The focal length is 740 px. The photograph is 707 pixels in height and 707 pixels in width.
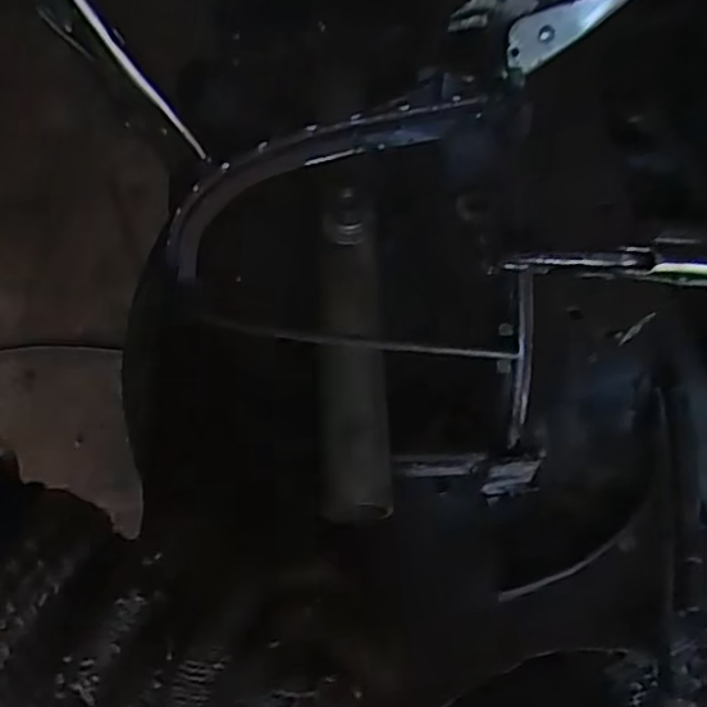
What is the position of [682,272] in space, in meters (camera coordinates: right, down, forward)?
(0.125, -0.031, 0.282)

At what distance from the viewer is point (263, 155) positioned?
34.7cm

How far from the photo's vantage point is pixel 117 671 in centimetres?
24.8

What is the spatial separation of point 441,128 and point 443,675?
24.2 centimetres

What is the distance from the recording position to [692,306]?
42.9 centimetres

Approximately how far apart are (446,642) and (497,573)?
41 millimetres

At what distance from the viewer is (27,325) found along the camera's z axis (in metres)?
1.481

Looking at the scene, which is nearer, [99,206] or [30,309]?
[30,309]

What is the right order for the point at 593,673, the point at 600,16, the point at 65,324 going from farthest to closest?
the point at 65,324 > the point at 600,16 > the point at 593,673

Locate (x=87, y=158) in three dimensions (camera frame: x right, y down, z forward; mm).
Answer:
(-616, -453, 1724)

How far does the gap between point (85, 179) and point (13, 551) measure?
5.369ft

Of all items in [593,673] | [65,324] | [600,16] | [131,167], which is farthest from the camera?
[131,167]

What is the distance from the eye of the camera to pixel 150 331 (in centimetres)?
39.8

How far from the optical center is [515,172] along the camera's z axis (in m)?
0.445

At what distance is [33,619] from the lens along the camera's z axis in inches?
10.17

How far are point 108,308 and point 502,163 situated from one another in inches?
46.14

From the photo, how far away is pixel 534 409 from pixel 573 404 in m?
0.020

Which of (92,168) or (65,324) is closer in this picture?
(65,324)

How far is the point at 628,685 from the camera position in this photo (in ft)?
1.098

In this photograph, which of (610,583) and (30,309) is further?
(30,309)

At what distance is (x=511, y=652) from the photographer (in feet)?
1.097

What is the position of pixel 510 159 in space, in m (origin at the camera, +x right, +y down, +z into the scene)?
(0.093, -0.115, 0.439)

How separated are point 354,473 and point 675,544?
0.510ft
